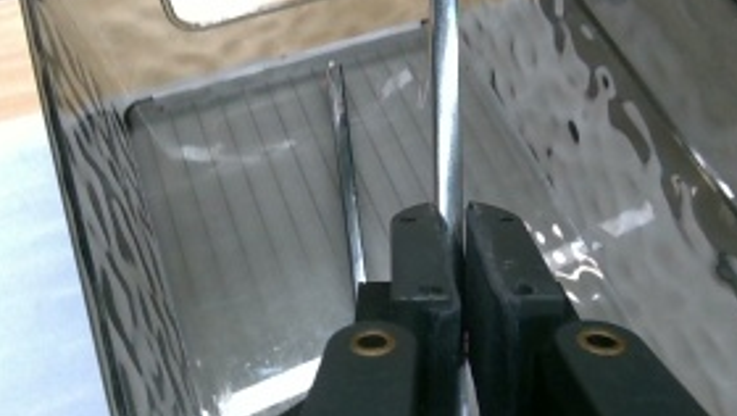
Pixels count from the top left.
Q1. Can you tell if the surface at 306,293 is closer to the camera than the surface at 80,117?
A1. no

Q2. Can you tell if the surface at 240,14 is closer to the camera than the surface at 135,362?
A2. no

Q3. Can you tell if the surface at 185,88 is closer to the camera than the surface at 230,338?
A3. no

Q4. depth of the surface at 622,206
A4. ~18.3 cm

Q5. Let me check the distance from the surface at 240,14 to the surface at 622,206.
A5. ~15.7 cm

